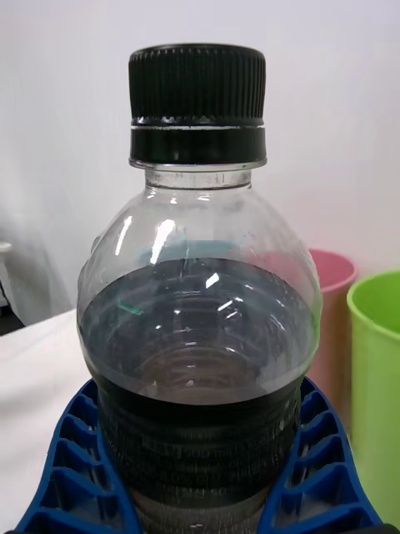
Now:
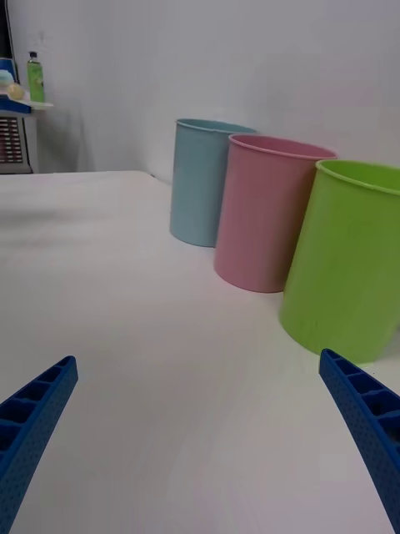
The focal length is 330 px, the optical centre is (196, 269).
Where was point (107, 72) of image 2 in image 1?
[57, 201]
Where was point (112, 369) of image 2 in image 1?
out of view
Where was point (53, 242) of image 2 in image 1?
[15, 461]
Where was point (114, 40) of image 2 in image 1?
[56, 171]
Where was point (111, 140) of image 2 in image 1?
[77, 265]
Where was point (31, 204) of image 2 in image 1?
out of view
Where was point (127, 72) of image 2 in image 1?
[76, 198]
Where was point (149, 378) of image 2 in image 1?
out of view
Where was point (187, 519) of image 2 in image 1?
out of view
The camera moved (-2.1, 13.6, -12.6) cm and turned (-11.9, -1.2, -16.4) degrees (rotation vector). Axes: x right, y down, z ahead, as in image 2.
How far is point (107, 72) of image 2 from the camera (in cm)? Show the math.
Same point in image 1: (57, 201)
Lens distortion: small
Without the rotation = (57, 201) rotated by (11.9, 1.2, 16.4) degrees = (91, 88)
Disparity in x = 91 - 107 = -16 px
Pixels from centre = 91 - 196 = -105 px
Depth = (focal length * move right - pixels from centre * move ahead) / disparity = (330 * (-2.1) - (-105) * (-12.6)) / (-16) = (-693 - 1323) / (-16) = -2016 / (-16) = 126.0 cm
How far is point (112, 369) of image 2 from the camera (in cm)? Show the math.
Same point in image 1: out of view, so can't triangulate
Depth by eye ≈ 36.2 cm
